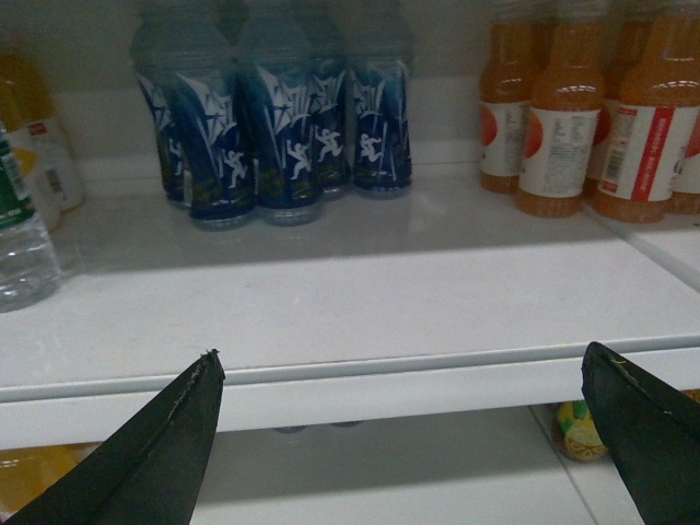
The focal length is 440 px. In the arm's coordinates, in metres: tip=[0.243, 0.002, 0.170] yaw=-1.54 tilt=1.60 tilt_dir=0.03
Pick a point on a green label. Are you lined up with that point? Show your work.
Green label: pixel (11, 197)
Spot straight below the gripper: below the picture
Gap right in the picture ≈ -0.246 m
Gap up in the picture ≈ 0.210 m
Picture right, in the arm's axes = (cos(yaw), sin(yaw)) = (cos(-1.54), sin(-1.54)) = (0.031, -1.000)
Picture up, in the arm's axes = (-sin(yaw), cos(yaw)) = (1.000, 0.031)
Move = gap right * picture right + gap up * picture up = -0.246 * (0.031, -1.000) + 0.210 * (1.000, 0.031) = (0.202, 0.253) m
Goal = tip + move = (0.243, 0.002) + (0.202, 0.253) = (0.445, 0.255) m
Distance to move = sqrt(0.202^2 + 0.253^2) = 0.324 m
Lined up (within 0.02 m)? 0.324 >= 0.02, so no
